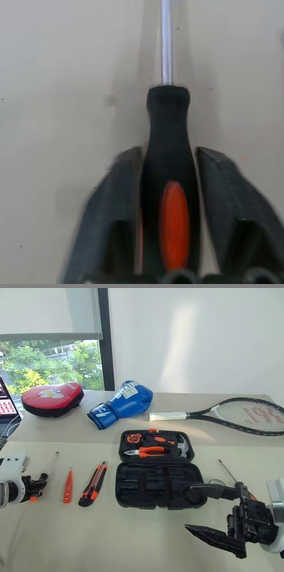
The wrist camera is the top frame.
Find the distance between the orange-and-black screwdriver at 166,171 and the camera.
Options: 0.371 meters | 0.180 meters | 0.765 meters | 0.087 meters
0.087 meters
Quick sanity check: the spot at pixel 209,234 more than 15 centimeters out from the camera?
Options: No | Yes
No
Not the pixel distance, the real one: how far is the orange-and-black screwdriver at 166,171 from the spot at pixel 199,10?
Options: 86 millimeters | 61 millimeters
86 millimeters
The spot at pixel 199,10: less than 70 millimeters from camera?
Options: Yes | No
No
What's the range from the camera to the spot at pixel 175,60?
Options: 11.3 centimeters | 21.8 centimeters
11.3 centimeters
